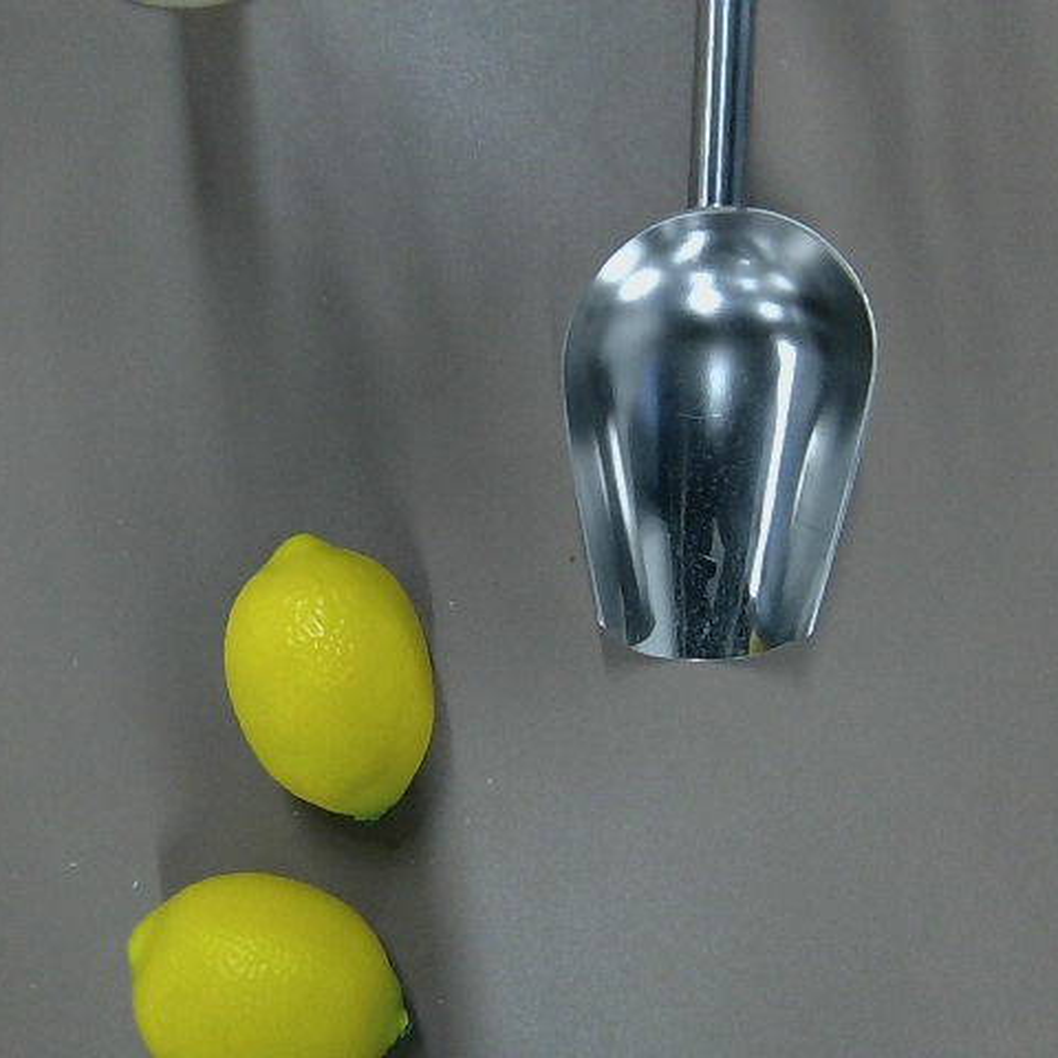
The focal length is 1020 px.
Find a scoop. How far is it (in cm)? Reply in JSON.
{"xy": [721, 336], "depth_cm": 32.2}
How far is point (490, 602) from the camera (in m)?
0.361
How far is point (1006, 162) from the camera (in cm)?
34.9
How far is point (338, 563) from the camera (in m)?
0.321
